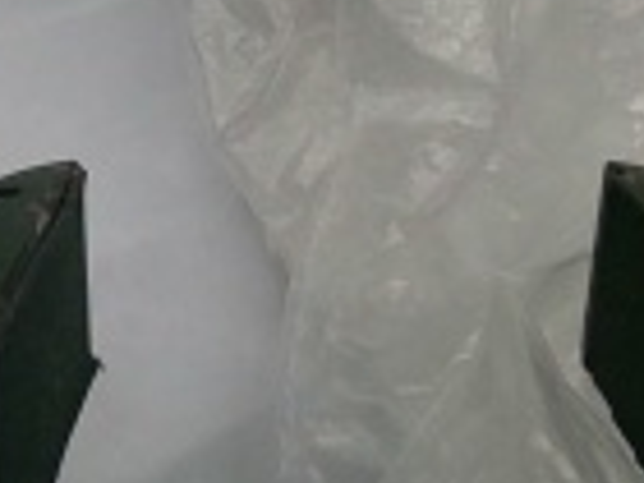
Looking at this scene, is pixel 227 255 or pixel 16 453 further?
pixel 227 255

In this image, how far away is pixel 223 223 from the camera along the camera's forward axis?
0.144 metres

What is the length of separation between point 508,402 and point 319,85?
6.4 cm

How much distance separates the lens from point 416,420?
0.346 ft

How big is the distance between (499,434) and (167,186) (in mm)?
65

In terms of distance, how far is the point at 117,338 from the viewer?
0.131 metres

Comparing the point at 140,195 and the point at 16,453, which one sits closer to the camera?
the point at 16,453

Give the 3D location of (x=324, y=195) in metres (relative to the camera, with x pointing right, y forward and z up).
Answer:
(0.000, 0.142, 0.007)

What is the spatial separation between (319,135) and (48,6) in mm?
56

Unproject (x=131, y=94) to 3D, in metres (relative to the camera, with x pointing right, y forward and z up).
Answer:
(-0.031, 0.156, 0.023)

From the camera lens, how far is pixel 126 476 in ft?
0.394

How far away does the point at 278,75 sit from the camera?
15.4 cm

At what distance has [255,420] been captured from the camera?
0.126m

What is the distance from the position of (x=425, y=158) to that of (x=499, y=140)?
0.011m

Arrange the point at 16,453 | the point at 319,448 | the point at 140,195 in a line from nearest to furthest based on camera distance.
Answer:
the point at 16,453 < the point at 319,448 < the point at 140,195

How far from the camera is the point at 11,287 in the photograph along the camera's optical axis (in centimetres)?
7.5

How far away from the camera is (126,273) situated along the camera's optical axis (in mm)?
137

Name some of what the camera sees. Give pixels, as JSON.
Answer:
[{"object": "clear plastic bag", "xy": [466, 94]}]
